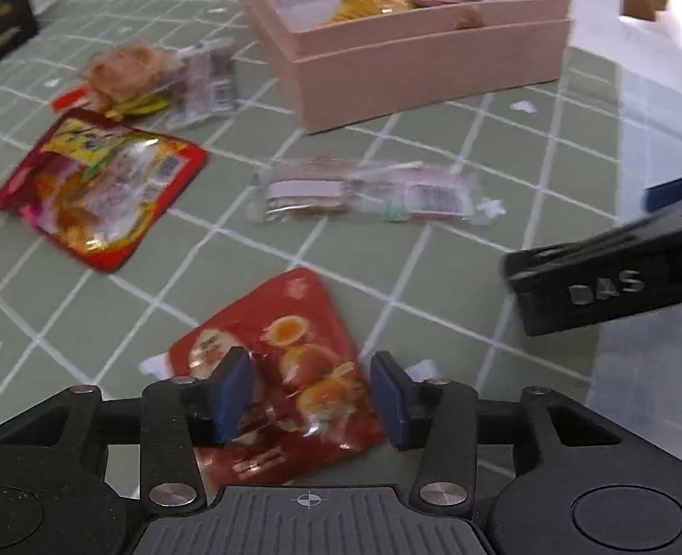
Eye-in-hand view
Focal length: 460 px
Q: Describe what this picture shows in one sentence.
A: A black gripper is over a red snack packet on a green checked cloth, with other packets and a pink box nearby and another black device labelled DAS at the right.
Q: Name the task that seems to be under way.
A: Picking up snack packets
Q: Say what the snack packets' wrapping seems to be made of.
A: The wrapping seems to be made of thin plastic.
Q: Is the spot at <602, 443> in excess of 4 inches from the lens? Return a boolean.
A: False
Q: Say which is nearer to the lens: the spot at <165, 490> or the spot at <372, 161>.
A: The spot at <165, 490>
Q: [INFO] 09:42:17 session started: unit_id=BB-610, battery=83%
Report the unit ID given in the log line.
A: The unit ID is BB-610.
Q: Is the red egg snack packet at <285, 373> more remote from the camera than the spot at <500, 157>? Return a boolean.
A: False
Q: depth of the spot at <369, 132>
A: About 10.3 inches
